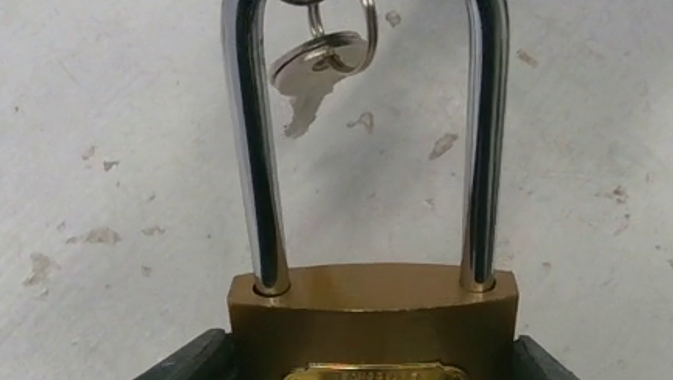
Prompt: Judging from the image, how far is the spare key at x=318, y=53 from the spot at x=635, y=186? Roughly is fine.
Response: About 5 in

Prompt: Is the spot at x=31, y=48 in excess of 17 in from the lens? True or false?
Response: False

Prompt: What distance separates the spot at x=205, y=208 from the spot at x=309, y=315? Roughly is fine.
Response: About 3 in

Prompt: Can you see whether the spot at x=205, y=208 or the spot at x=504, y=374 is farther from the camera?
Response: The spot at x=205, y=208

Prompt: Along the viewing direction, how far away is the spare key at x=318, y=53? Roughly is fine.
Response: About 5 in

Prompt: Can you measure the spot at x=214, y=309 to the spot at x=504, y=374? Roughly is fine.
Response: About 3 in

